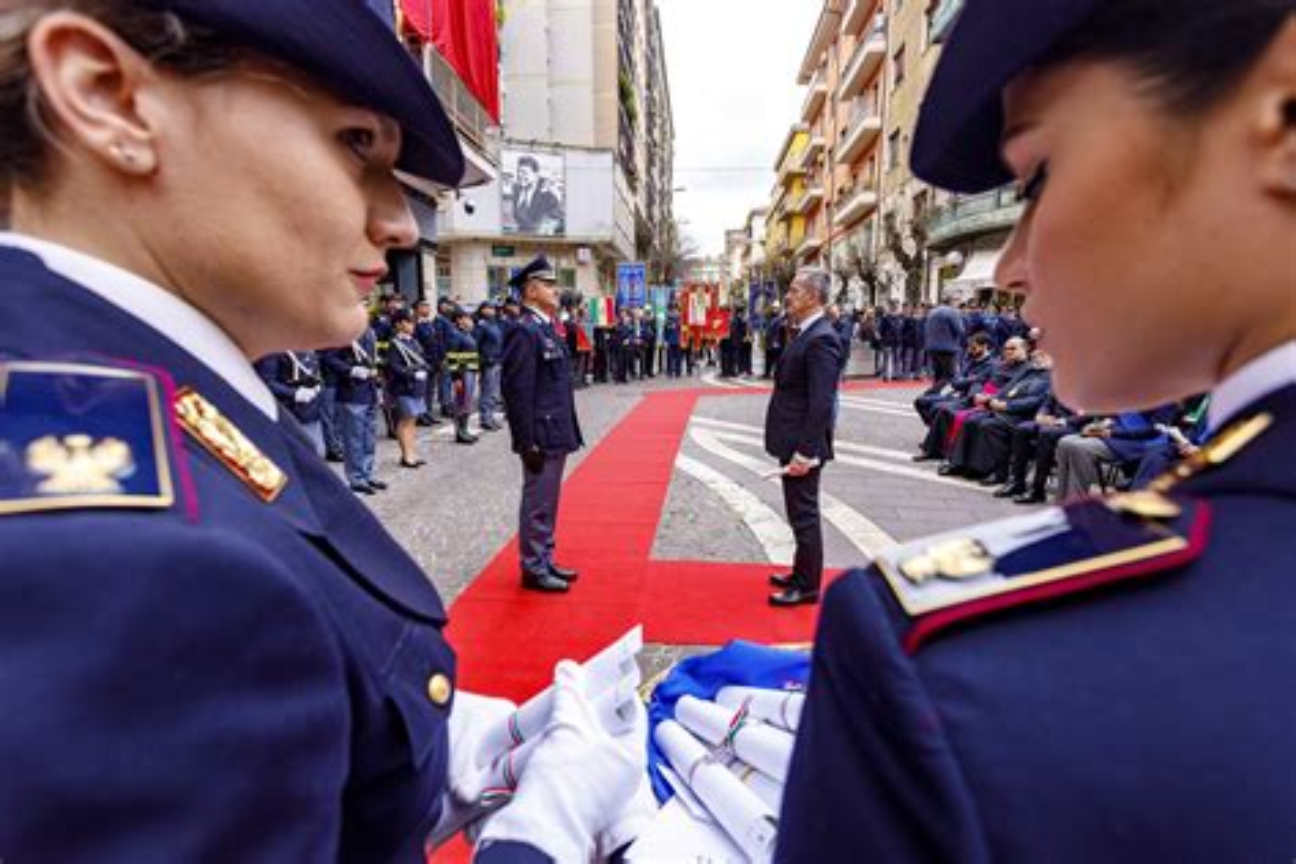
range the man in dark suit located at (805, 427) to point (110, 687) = 3.49 metres
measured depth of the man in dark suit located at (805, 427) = 4.30 metres
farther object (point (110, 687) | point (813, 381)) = point (813, 381)
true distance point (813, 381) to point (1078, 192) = 3.03 metres
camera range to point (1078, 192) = 1.25 metres
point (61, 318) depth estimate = 1.34 metres
